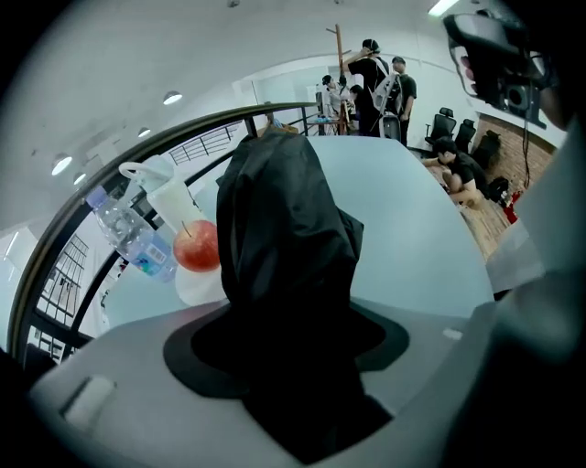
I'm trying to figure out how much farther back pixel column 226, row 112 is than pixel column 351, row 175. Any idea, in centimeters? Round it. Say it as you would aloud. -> twenty-four centimetres
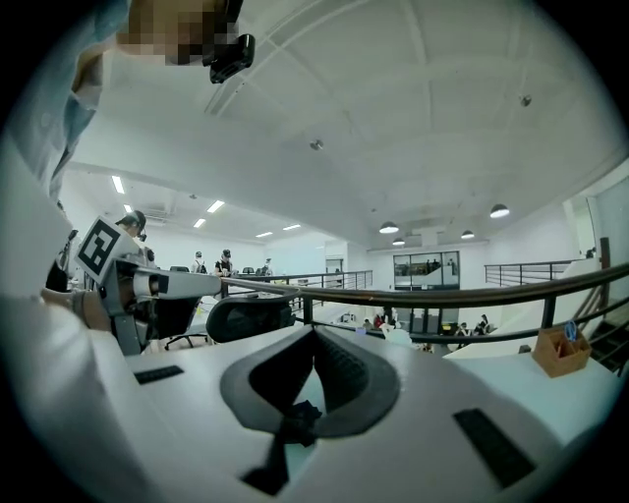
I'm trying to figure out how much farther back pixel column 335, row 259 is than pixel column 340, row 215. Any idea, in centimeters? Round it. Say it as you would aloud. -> one hundred forty-five centimetres
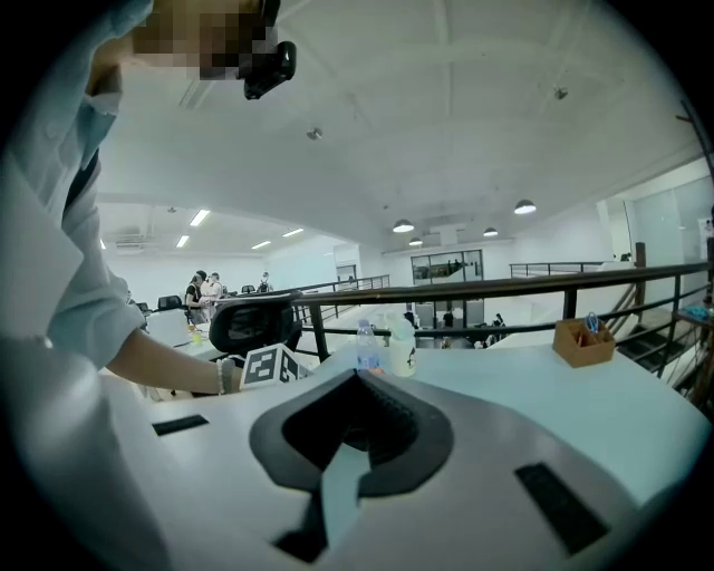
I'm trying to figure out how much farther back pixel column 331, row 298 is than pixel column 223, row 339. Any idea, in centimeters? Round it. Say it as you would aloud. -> sixty-one centimetres
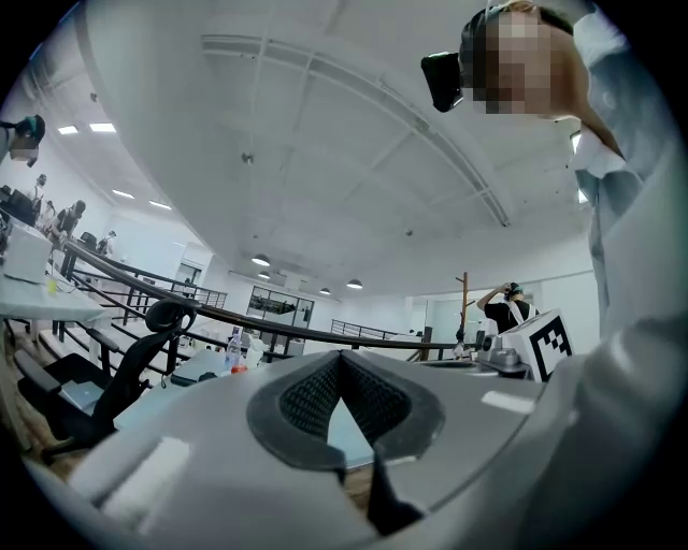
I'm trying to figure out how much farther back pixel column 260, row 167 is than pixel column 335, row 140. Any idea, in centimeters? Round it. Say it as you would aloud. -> sixty-seven centimetres
